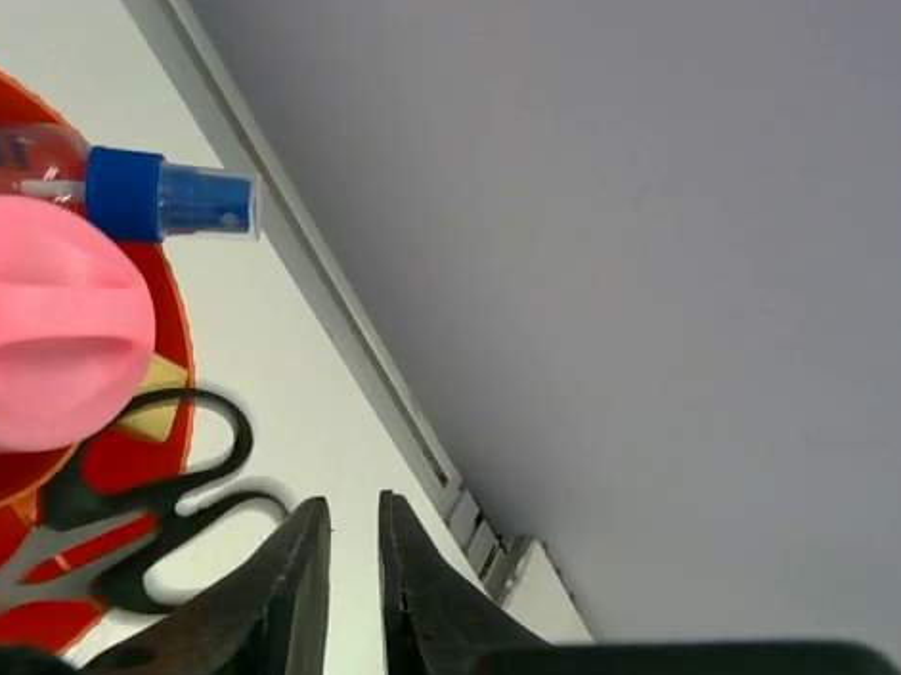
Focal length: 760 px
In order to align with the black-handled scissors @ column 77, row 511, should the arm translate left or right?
left

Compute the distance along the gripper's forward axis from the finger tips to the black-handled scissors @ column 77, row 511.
0.9 in

